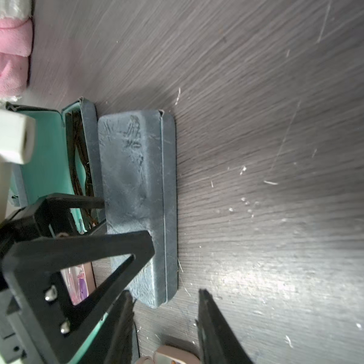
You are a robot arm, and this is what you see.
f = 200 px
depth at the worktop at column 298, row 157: 5 inches
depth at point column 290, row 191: 5 inches
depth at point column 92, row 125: 9 inches
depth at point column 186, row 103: 6 inches
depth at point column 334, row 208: 4 inches
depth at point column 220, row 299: 7 inches
